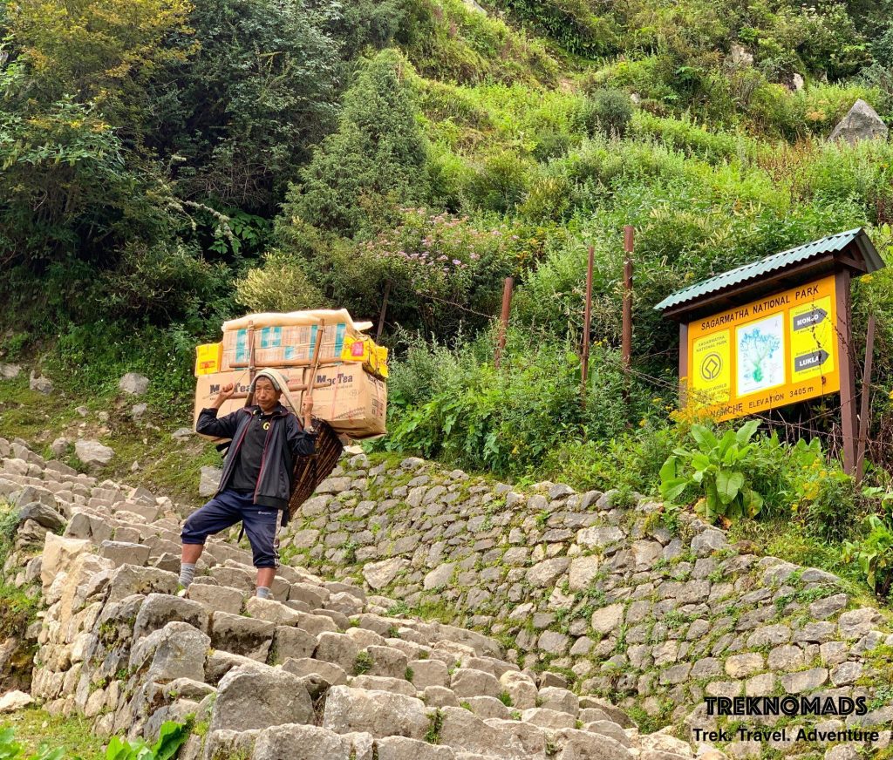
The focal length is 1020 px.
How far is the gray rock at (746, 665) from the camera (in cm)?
813.3
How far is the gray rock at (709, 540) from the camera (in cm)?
914.8
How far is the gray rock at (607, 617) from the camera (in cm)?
943.8
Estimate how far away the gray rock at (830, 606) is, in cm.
792.2
